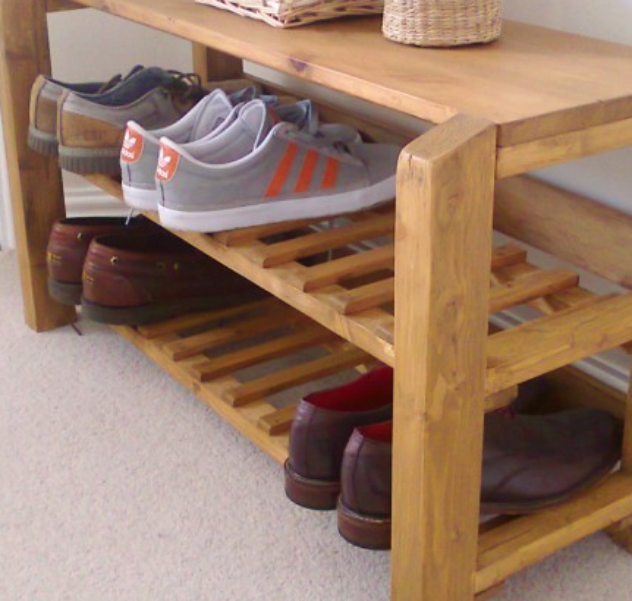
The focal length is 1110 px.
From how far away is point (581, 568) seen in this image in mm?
1353

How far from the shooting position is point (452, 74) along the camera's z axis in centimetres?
116

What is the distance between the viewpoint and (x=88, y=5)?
165 cm

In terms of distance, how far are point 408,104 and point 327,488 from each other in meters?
0.49

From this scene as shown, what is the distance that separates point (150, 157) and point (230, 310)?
16.6 inches

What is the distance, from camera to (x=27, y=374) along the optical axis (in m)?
1.81

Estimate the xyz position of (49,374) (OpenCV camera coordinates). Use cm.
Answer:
(-43, 12, 181)

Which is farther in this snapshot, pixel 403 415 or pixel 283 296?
pixel 283 296

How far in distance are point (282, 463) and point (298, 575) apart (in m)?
0.14

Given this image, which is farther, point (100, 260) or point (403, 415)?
point (100, 260)

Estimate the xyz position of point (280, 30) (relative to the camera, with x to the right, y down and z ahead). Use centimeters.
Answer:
(-4, -33, 137)

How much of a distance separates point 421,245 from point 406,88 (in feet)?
0.63

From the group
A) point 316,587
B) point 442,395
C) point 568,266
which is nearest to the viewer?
point 442,395

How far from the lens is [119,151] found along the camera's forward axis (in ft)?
5.39

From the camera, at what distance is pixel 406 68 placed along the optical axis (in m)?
1.19

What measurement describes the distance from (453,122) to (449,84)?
0.13 metres

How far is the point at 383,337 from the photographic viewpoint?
45.7 inches

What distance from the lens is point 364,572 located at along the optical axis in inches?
53.1

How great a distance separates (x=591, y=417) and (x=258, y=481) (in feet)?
1.50

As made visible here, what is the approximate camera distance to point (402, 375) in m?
1.07

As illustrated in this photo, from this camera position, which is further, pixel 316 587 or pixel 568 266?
pixel 568 266

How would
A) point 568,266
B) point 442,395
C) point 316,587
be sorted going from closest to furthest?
point 442,395 < point 316,587 < point 568,266

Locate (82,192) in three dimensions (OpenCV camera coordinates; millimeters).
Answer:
(-466, -216, 2254)
